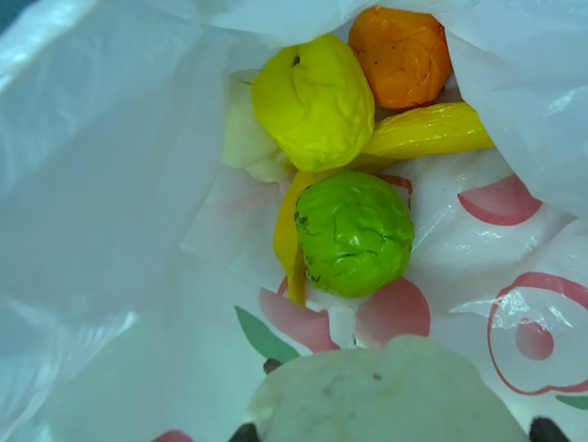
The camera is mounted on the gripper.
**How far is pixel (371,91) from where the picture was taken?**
23.4 cm

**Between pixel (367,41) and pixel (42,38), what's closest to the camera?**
pixel (42,38)

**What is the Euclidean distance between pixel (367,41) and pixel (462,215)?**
11.4 cm

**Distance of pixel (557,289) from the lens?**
20.9 cm

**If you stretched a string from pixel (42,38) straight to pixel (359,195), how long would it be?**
16.9 cm

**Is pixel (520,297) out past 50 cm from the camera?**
no

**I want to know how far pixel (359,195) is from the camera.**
23.7 cm

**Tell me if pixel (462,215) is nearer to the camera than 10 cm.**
no

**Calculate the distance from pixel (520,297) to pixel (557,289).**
2.1 cm

